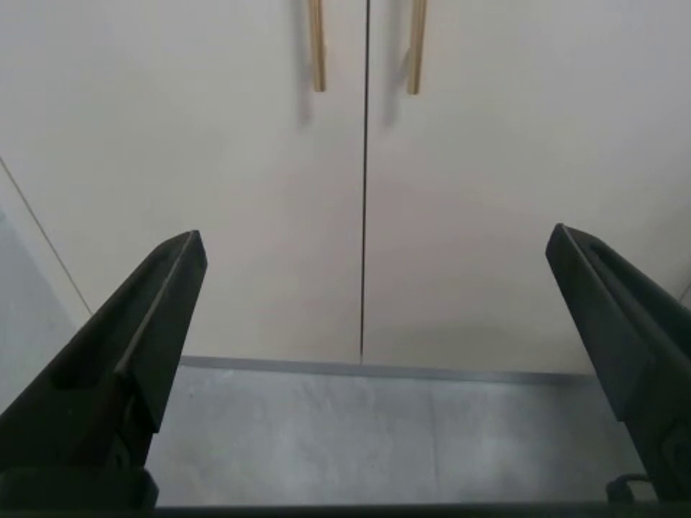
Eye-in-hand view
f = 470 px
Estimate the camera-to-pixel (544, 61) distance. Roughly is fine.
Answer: around 39 centimetres
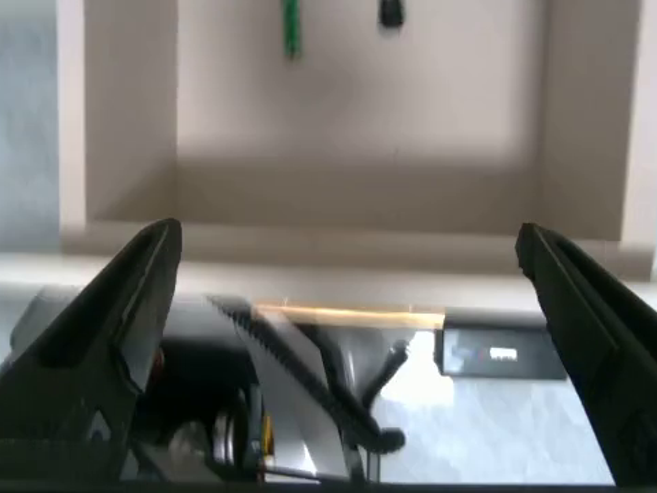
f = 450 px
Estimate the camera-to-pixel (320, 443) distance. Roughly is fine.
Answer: around 60 centimetres
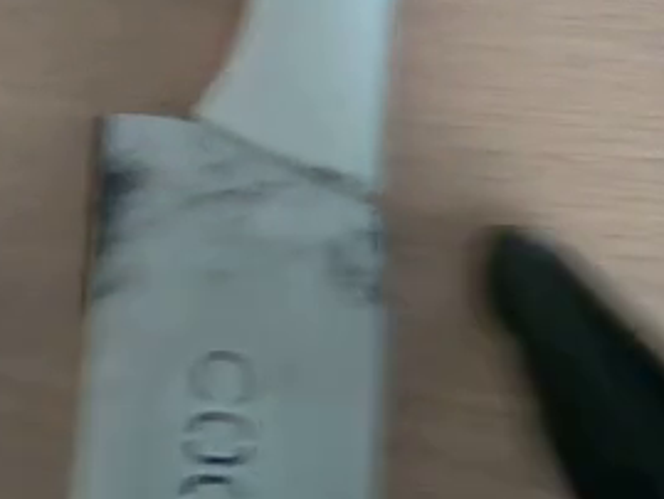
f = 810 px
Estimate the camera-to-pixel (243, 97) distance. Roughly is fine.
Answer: around 13 centimetres
